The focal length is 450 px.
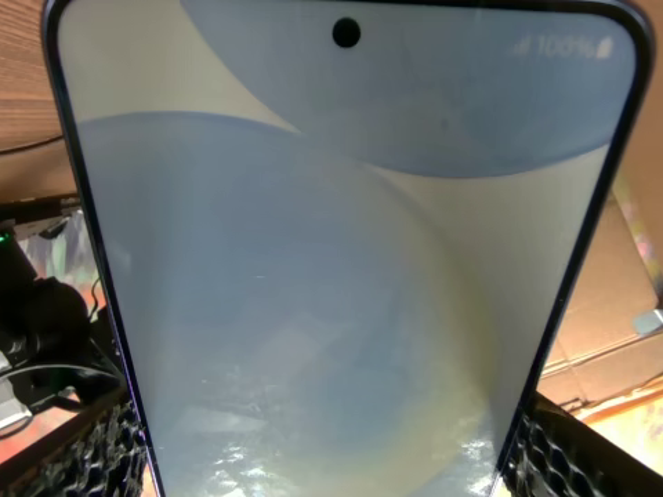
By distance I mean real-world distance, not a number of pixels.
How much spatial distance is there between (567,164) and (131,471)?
0.301 feet

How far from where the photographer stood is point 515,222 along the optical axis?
67mm

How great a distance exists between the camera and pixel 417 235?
0.069 metres

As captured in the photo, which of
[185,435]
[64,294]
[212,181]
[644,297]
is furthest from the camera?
[644,297]

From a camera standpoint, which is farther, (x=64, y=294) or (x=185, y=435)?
(x=64, y=294)

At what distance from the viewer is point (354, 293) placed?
7.4 cm

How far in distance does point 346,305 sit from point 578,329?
103.4 centimetres

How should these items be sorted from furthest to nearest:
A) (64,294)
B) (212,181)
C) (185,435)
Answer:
(64,294)
(185,435)
(212,181)

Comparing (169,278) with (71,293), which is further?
(71,293)

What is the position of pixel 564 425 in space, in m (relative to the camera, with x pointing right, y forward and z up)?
(0.039, 0.074, -0.030)

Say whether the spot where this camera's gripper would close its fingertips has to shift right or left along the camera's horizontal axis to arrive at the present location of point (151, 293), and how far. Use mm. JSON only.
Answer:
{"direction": "left", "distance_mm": 30}

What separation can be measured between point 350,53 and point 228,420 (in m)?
0.070

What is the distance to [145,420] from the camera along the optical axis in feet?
0.289

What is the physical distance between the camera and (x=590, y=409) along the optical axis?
3.211 feet

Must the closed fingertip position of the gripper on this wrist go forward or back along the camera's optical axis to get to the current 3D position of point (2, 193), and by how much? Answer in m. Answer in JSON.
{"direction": "forward", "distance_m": 0.372}

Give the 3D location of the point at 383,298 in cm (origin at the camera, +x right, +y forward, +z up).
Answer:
(0.9, 7.4, -0.8)

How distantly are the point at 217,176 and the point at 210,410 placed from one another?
4.8 centimetres

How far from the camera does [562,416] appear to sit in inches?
3.03

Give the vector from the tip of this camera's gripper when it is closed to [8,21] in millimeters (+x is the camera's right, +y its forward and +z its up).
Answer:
(-169, 139, 153)

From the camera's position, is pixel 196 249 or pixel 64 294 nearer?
pixel 196 249

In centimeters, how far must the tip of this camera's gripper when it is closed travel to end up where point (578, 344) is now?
102.7

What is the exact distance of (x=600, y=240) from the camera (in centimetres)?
90.5

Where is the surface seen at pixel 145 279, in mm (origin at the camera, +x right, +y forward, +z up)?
(-30, 73, -5)

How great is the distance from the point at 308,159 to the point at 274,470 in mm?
68

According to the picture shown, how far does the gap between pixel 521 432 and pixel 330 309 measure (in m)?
0.047

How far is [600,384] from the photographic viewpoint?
966mm

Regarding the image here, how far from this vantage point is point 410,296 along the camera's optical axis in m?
0.074
